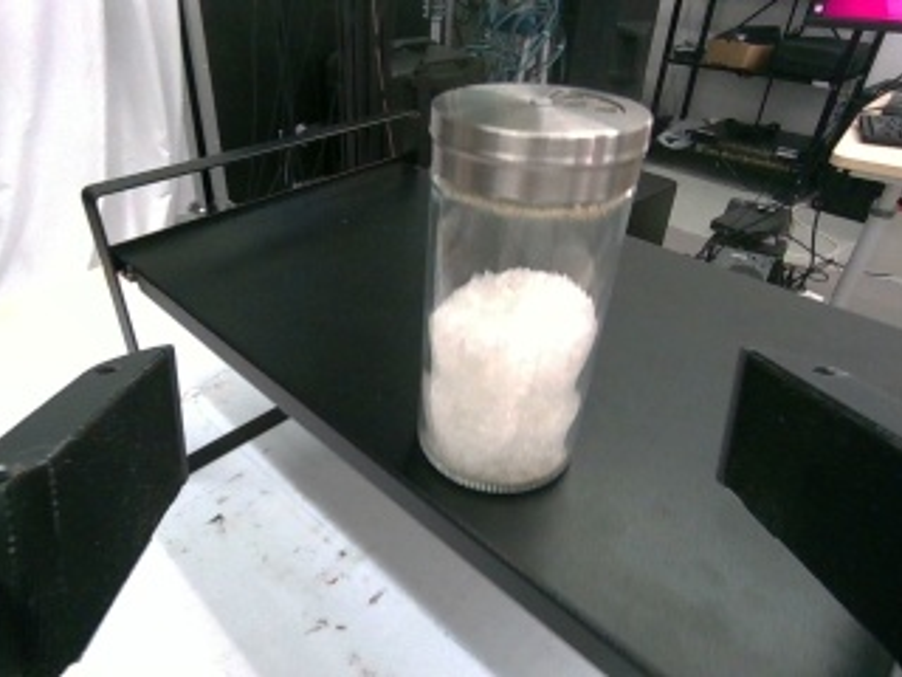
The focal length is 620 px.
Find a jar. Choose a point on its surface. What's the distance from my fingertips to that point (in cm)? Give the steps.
Where the fingertips would meet: pixel (442, 373), depth: about 11.2 cm
Jar: pixel (536, 145), depth: about 11.9 cm
Ahead = object depth - fingertip depth = 11.9 - 11.2 = 0.7 cm
Right of the fingertips: about 1.9 cm
Down from the fingertips: about -4.4 cm
Total distance = sqrt(ahead^2 + right^2 + down^2) = sqrt(0.7^2 + 1.9^2 + (-4.4)^2) = 4.8 cm
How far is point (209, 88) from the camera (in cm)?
182.1
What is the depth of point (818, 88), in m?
2.474
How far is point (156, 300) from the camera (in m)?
0.280
